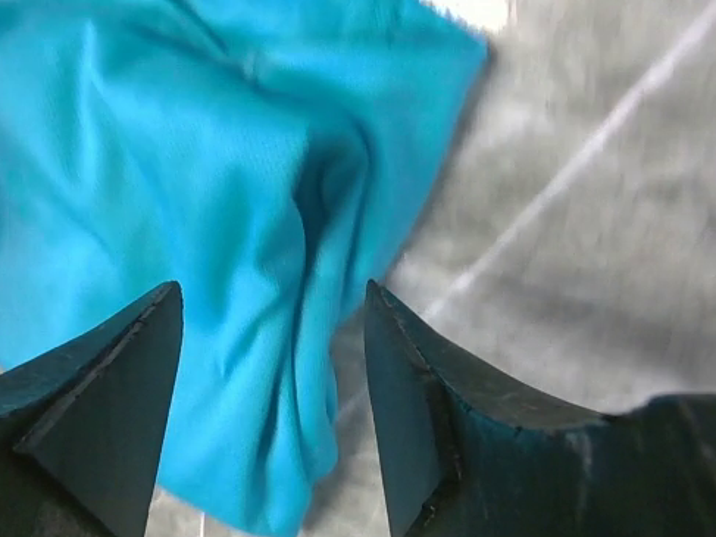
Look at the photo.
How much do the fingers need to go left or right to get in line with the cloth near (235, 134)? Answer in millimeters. Left: 11 mm.
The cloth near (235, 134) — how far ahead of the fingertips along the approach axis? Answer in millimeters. ~46 mm.
